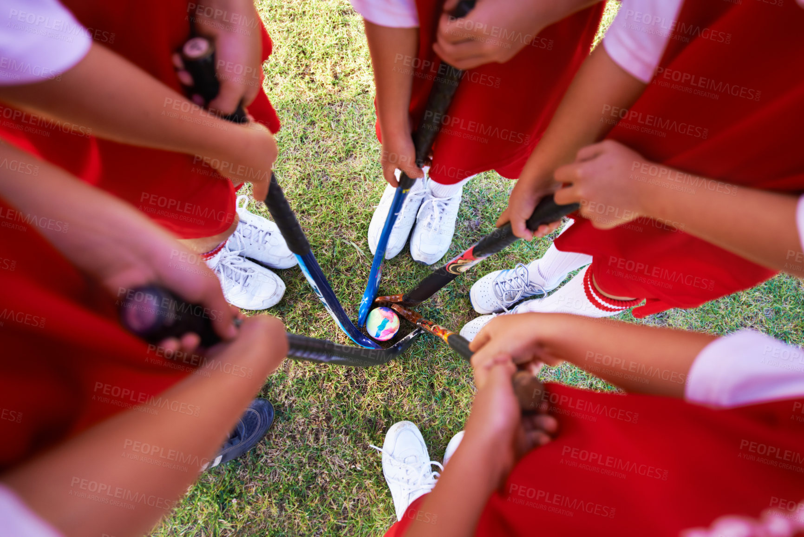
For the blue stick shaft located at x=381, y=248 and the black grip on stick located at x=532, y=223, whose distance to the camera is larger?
The blue stick shaft.

